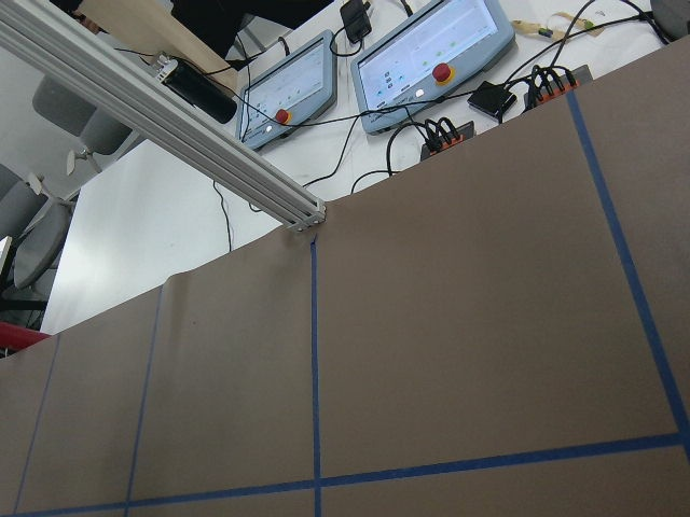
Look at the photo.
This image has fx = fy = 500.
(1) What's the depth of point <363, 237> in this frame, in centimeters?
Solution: approximately 71.1 centimeters
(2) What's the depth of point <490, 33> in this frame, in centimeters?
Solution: approximately 81.4 centimeters
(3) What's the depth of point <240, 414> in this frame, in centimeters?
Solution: approximately 72.6 centimeters
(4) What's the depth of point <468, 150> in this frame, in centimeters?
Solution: approximately 65.7 centimeters
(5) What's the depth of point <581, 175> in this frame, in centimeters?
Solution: approximately 54.9 centimeters
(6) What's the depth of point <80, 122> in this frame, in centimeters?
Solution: approximately 240.5 centimeters
